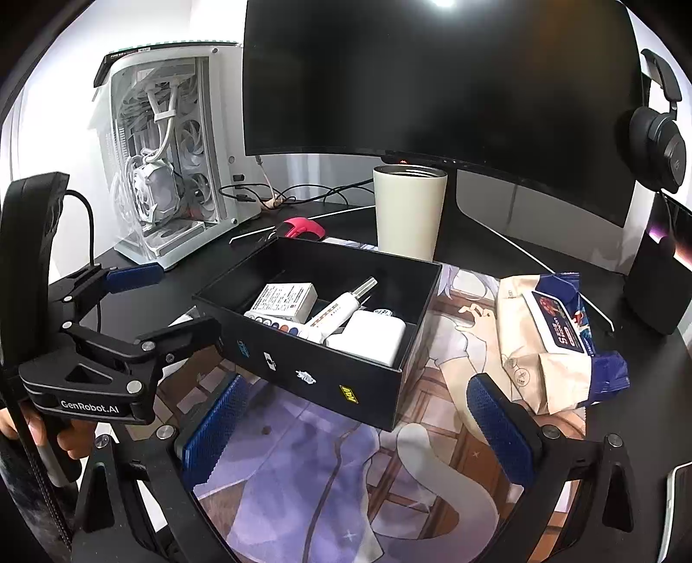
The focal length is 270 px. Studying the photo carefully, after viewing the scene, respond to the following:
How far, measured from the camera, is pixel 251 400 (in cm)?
19.4

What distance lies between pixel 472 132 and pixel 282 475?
0.38 metres

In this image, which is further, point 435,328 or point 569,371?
point 435,328

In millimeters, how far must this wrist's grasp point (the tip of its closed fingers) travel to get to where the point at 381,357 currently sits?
38

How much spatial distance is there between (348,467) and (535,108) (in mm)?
387

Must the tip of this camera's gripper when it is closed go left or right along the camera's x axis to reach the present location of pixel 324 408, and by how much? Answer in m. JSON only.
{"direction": "left", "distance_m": 0.027}

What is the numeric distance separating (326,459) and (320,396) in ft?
0.15

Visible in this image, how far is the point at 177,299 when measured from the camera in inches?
12.26

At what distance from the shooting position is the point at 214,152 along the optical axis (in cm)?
38.7

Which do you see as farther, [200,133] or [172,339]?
[200,133]

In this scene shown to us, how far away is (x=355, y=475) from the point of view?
0.483ft

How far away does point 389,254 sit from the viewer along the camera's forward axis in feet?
0.73

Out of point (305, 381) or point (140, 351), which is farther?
point (305, 381)

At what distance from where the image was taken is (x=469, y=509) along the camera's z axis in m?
0.12

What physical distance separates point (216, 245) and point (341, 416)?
0.41 metres

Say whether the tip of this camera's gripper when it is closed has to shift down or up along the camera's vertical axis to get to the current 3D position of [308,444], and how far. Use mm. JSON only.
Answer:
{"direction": "down", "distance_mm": 64}

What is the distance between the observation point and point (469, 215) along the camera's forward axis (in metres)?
0.47

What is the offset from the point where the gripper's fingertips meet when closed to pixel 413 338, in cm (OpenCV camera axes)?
(3.1, -1.6, 1.9)

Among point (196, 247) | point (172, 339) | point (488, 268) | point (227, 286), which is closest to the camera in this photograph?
point (172, 339)

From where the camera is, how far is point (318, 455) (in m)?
0.16

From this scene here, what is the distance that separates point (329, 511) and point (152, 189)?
0.53 metres

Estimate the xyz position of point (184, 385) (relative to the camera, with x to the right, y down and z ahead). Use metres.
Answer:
(-0.163, 0.078, 0.200)

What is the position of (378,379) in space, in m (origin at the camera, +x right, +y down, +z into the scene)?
(0.011, 0.042, 0.138)

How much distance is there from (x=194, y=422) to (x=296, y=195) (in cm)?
71.2

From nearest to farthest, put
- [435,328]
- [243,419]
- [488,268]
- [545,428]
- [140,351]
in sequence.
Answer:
[545,428], [140,351], [243,419], [435,328], [488,268]

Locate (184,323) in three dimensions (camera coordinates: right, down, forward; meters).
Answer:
(-0.092, 0.012, 0.119)

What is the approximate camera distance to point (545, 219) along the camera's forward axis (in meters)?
0.40
